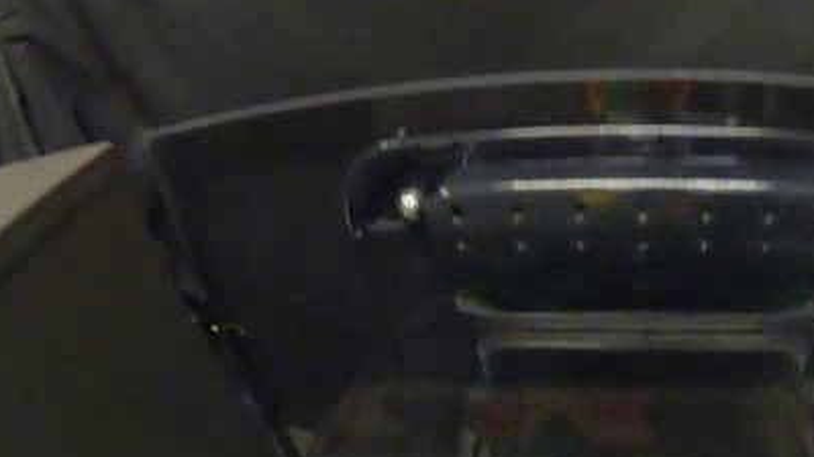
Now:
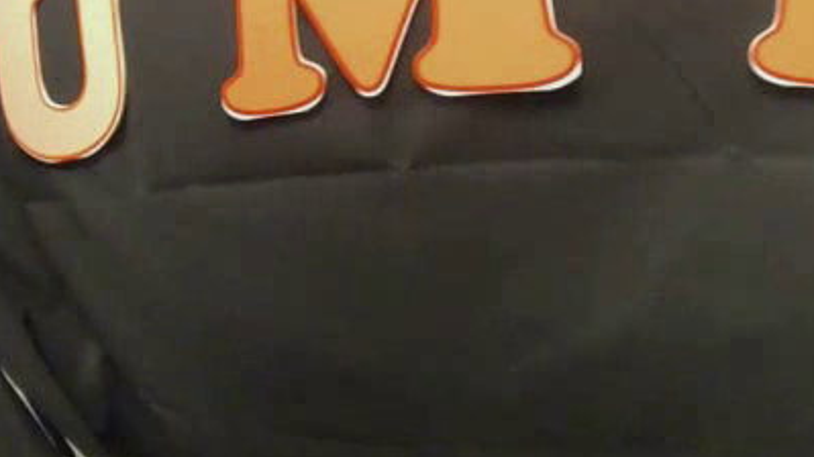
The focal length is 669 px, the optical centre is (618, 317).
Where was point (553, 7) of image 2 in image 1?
out of view
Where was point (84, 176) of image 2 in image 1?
out of view
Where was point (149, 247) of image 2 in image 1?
[213, 6]
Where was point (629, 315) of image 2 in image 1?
[707, 44]
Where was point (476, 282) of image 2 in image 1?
[552, 9]
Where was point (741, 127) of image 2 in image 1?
out of view
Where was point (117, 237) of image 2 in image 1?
out of view
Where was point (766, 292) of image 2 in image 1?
out of view
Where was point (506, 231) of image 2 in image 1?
out of view
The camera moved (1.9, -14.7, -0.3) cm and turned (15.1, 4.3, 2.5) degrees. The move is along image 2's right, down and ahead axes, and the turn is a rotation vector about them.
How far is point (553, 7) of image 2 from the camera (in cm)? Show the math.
Match in image 1: out of view, so can't triangulate
Depth ≈ 56.6 cm
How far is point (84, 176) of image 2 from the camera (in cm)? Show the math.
Match in image 1: out of view, so can't triangulate
Depth ≈ 65.0 cm
